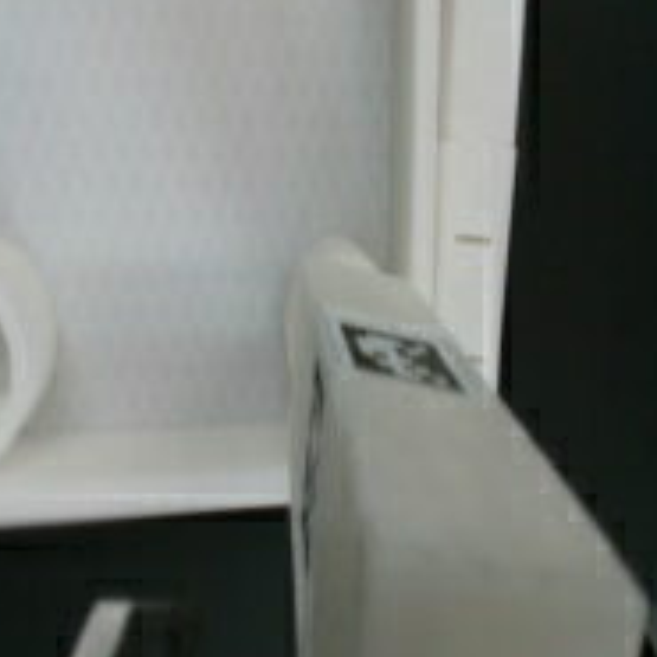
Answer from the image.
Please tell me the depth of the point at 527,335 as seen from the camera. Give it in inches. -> 7.9 inches
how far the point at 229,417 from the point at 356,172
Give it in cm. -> 6.2 centimetres
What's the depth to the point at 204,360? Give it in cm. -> 18.4 centimetres
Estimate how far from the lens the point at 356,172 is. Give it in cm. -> 18.3 centimetres
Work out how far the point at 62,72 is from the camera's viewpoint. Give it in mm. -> 169 millimetres
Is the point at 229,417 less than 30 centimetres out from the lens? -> yes
